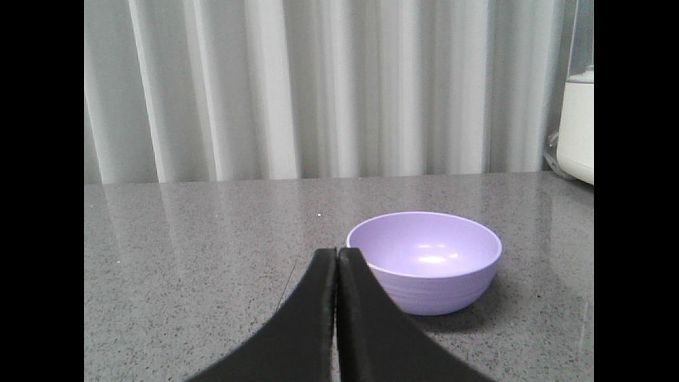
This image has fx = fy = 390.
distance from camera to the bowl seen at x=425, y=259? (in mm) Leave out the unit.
393
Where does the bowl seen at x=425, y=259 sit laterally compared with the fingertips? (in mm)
89 to the right
